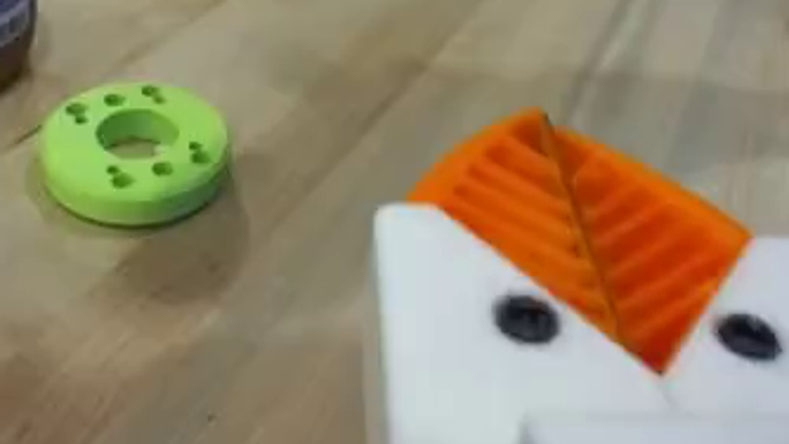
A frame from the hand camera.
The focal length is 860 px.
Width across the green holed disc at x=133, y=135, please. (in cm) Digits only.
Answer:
8.4
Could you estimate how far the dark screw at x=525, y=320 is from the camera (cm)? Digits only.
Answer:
11.4
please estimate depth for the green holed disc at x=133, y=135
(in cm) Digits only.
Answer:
42.5
